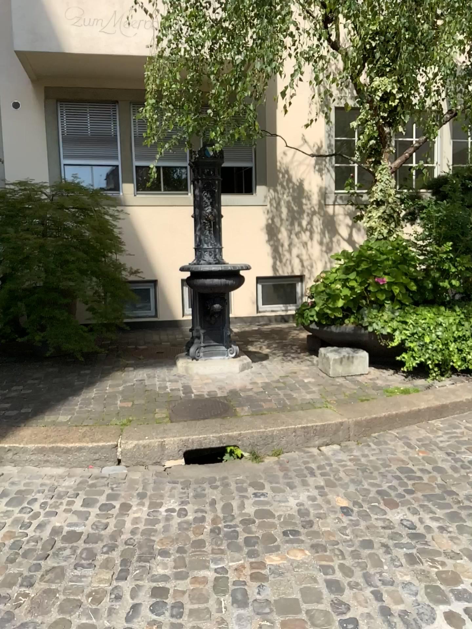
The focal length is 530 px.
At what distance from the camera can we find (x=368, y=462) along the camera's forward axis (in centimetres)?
331

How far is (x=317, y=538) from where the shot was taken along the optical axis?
7.93ft

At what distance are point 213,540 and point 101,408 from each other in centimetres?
201

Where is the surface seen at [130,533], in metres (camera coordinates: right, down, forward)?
(-0.51, 1.05, 2.50)

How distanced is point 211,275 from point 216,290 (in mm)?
144

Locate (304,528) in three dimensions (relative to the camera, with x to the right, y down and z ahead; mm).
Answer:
(324, 1029, 2508)

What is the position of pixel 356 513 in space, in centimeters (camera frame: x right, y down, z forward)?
(60, 101, 264)

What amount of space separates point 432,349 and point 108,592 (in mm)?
3444

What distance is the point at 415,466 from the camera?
3.18m

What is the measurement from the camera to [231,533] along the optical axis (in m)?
2.49

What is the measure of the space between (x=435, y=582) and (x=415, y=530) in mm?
378

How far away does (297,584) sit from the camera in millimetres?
2082

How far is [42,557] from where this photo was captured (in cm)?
229

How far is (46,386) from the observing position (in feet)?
15.1

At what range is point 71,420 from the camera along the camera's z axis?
393 centimetres

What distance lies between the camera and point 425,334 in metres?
4.61
